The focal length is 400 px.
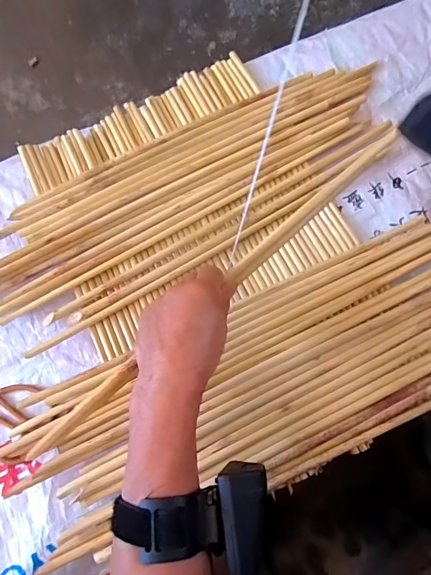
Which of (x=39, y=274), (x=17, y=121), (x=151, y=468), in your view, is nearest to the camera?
(x=151, y=468)

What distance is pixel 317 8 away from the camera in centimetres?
93.9

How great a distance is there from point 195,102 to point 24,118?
0.550 metres

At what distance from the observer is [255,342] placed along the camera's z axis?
1.411 ft

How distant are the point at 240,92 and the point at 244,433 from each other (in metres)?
0.418

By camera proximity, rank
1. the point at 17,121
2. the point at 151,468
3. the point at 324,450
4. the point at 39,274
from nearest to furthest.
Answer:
the point at 151,468
the point at 324,450
the point at 39,274
the point at 17,121

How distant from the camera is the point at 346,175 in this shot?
400 millimetres

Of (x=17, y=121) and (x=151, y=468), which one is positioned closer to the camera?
(x=151, y=468)

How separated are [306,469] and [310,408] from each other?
0.186 feet

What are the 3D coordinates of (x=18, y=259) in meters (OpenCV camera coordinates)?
(-0.221, -0.032, 0.453)

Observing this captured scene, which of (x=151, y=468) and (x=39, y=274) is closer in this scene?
(x=151, y=468)

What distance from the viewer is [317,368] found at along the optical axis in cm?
41.8

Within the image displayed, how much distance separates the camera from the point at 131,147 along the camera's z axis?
508 millimetres

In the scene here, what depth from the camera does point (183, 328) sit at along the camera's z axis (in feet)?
0.997

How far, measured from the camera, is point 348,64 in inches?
21.33

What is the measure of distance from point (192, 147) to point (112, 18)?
2.254ft

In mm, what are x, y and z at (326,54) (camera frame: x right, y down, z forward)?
(150, -314, 546)

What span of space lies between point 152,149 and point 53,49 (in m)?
0.650

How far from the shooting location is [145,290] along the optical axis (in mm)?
448

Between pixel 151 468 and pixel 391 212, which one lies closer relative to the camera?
pixel 151 468

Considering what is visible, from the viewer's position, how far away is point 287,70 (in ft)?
1.772

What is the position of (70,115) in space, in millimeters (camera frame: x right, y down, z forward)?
(-319, -379, 889)

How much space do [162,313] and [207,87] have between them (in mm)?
357
